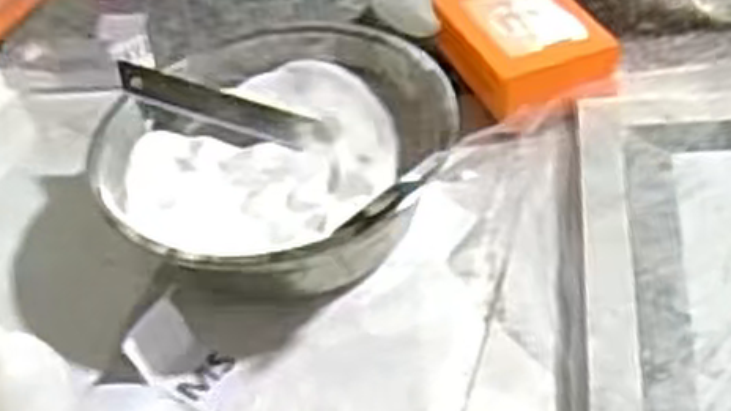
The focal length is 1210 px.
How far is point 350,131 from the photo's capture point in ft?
1.75

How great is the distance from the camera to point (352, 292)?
0.50 m

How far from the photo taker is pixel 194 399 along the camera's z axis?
472mm

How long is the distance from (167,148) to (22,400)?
147 millimetres

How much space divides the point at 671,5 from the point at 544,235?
0.19 m

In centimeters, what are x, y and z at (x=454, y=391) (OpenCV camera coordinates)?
(3.4, 7.1, 45.8)

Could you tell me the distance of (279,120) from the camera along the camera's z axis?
53.9 cm

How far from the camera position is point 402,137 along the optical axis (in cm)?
52.2

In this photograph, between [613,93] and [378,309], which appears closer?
[378,309]

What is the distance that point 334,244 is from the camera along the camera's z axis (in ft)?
1.51

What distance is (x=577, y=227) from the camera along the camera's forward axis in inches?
19.72

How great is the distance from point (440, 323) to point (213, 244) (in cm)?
9.4

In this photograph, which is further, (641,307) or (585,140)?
(585,140)

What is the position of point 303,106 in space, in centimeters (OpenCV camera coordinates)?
(-2.7, -4.3, 54.4)

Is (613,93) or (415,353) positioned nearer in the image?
(415,353)

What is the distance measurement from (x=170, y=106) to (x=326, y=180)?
7.7 cm

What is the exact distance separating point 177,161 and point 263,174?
3.7 cm

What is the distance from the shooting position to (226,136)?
0.54 m

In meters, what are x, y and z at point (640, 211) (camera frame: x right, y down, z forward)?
(0.113, 0.002, 0.493)

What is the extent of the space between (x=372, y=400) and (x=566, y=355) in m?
0.08

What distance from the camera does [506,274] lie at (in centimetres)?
49.6
